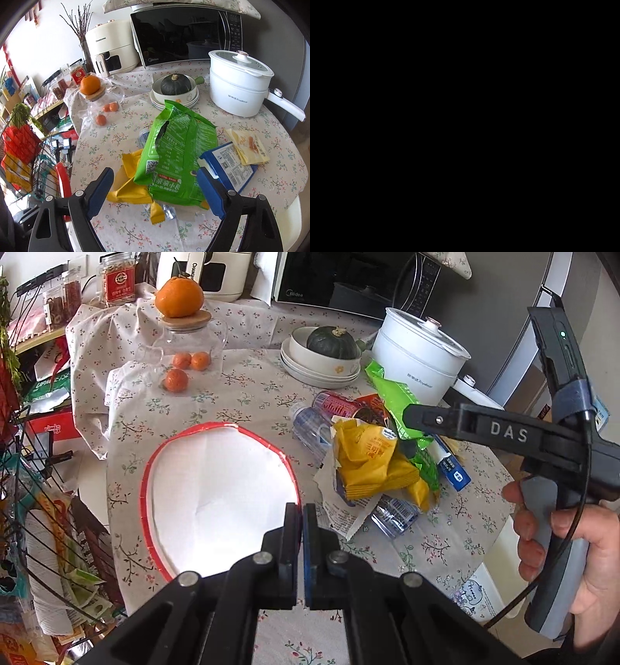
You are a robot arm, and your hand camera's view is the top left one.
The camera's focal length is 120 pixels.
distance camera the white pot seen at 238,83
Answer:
Approximately 24.2 cm
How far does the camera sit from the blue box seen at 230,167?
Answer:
Approximately 15.9 cm
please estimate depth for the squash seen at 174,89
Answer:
Approximately 32.8 cm
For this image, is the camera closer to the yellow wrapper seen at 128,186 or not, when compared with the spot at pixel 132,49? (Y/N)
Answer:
Y
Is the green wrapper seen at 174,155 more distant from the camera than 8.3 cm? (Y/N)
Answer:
Y
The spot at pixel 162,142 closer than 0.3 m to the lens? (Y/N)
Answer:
Y
